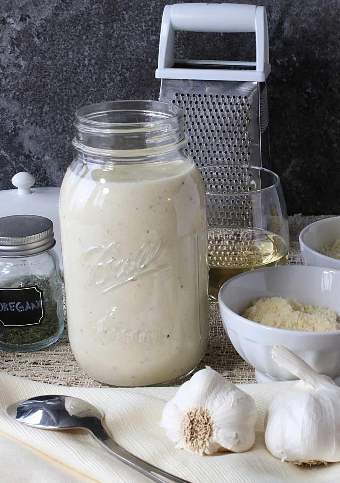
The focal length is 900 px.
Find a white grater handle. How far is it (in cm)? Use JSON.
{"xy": [214, 24], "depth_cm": 73.8}
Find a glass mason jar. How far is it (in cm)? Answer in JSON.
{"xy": [135, 245], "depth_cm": 54.9}
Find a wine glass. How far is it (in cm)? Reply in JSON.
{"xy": [243, 221], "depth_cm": 66.6}
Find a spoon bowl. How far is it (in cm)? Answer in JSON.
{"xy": [54, 412], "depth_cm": 52.5}
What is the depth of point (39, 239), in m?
0.608
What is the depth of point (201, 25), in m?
0.740
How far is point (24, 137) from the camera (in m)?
0.846
